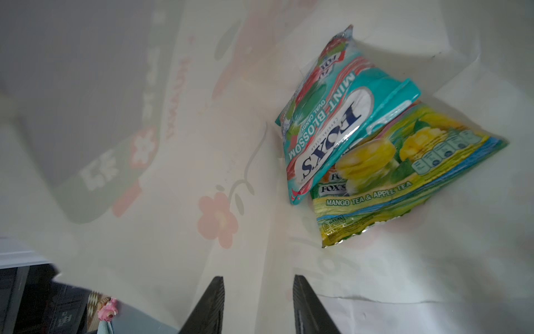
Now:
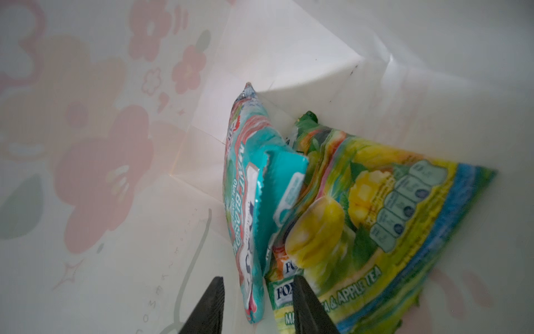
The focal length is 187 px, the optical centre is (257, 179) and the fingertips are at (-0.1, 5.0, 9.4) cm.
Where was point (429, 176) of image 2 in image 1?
[470, 138]
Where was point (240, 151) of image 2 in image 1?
[347, 78]
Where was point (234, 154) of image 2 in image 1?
[334, 80]
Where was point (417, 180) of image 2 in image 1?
[462, 139]
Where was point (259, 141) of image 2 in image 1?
[377, 74]
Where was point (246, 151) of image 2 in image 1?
[358, 79]
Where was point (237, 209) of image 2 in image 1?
[315, 123]
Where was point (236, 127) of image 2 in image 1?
[339, 59]
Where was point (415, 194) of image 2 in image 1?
[457, 145]
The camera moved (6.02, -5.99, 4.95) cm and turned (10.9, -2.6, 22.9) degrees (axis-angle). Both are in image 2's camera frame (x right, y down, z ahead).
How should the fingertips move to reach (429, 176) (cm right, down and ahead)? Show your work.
Match in image 1: (470, 138)
Lens distortion: small
Without the rotation = (470, 138) rotated by (-10.9, 2.6, -22.9) degrees = (449, 93)
Disparity in y = 93 - 176 = -83 px
Pixels from centre = 93 - 179 = -86 px
Depth = (focal length * move down - pixels from centre * move ahead) / disparity = (187 * (-5.99) - (-86) * 4.95) / (-83) = (-1120.13 - (-425.7)) / (-83) = -694.43 / (-83) = 8.4 cm
Right of the camera = (x - centre x) * depth / focal length = (429 - 257) * 8.4 / 187 = 7.7 cm
Down from the camera = (y - centre y) * depth / focal length = (176 - 179) * 8.4 / 187 = -0.1 cm
From the fingertips = (right, down, depth) - fingertips = (7.7, -0.1, 8.4) - (-0.1, 5.0, 9.4) = (7.8, -5.1, -1.0) cm
If I closed now, would that point be between the fingertips? no
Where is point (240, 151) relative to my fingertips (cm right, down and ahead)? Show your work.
Match in image 1: (347, 78)
Lens distortion: small
Without the rotation = (347, 78) rotated by (-10.9, 2.6, -22.9) degrees = (312, 92)
Disparity in x = 312 - 240 = 72 px
Pixels from centre = 312 - 257 = 55 px
Depth = (focal length * move right - pixels from centre * move ahead) / disparity = (187 * 6.02 - 55 * 4.95) / 72 = (1125.74 - 272.25) / 72 = 853.49 / 72 = 11.9 cm
Right of the camera = (x - centre x) * depth / focal length = (240 - 257) * 11.9 / 187 = -1.1 cm
Down from the camera = (y - centre y) * depth / focal length = (151 - 179) * 11.9 / 187 = -1.8 cm
From the fingertips = (right, down, depth) - fingertips = (-1.1, -1.8, 11.9) - (-0.1, 5.0, 9.4) = (-1.0, -6.8, 2.5) cm
If I closed now, would that point be between the fingertips? no
